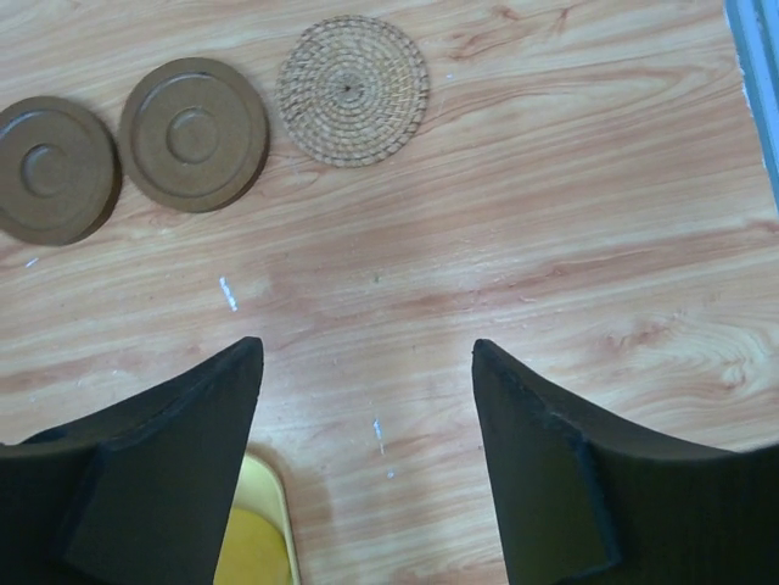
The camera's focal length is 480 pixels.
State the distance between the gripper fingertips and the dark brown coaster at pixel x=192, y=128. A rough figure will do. 26 centimeters
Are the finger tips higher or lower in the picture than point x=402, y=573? higher
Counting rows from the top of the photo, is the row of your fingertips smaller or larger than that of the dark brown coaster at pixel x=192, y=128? larger
